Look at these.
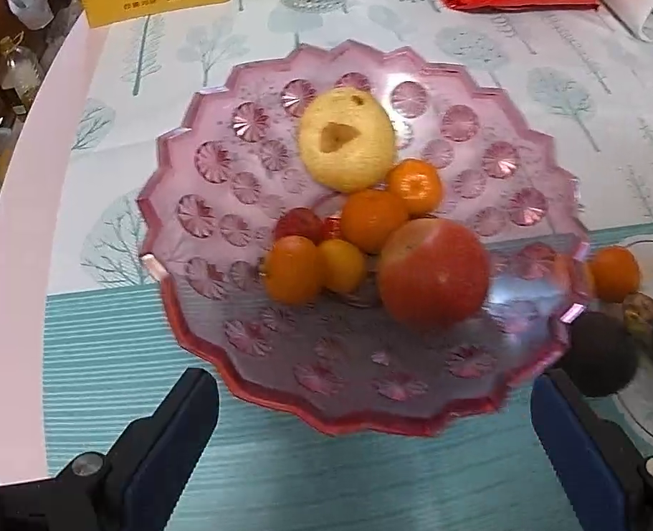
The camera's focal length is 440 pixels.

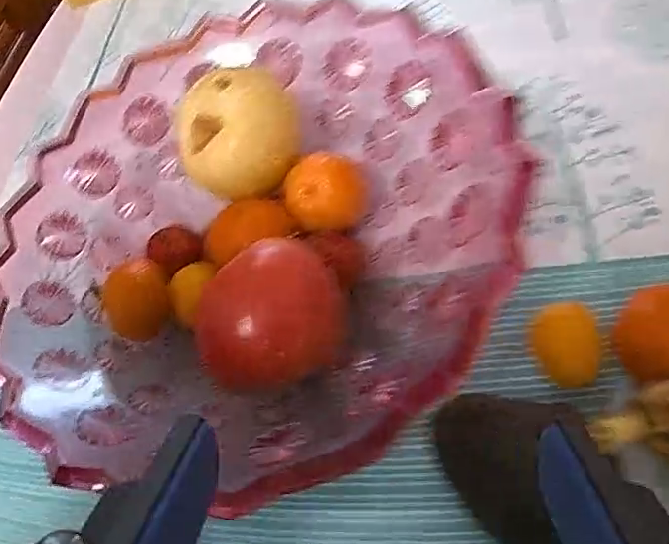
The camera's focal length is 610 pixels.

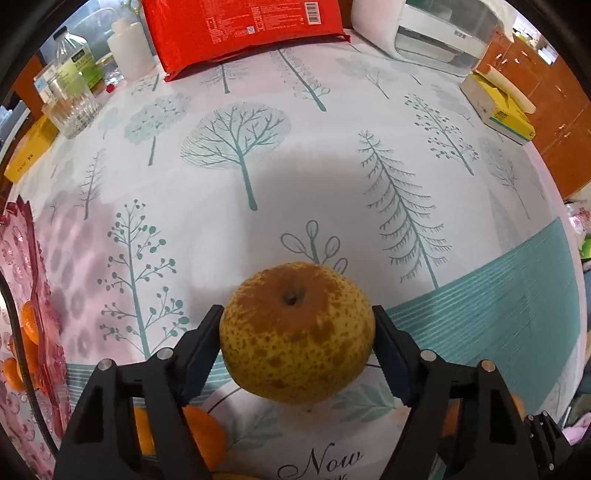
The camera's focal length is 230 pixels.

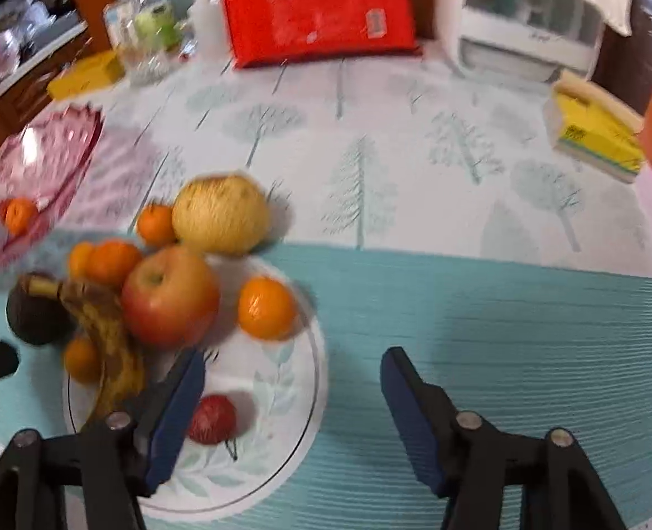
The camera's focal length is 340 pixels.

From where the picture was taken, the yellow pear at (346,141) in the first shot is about 280 mm away.
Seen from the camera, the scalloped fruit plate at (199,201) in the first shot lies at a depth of 271 mm.
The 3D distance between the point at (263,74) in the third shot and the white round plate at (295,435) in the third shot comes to 343 mm.
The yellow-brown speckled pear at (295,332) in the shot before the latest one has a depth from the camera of 75 mm.
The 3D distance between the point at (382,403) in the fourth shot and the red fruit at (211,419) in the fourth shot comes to 102 mm.
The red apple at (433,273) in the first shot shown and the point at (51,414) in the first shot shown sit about 262 mm from each other.
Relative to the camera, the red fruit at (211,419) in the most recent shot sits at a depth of 166 mm.
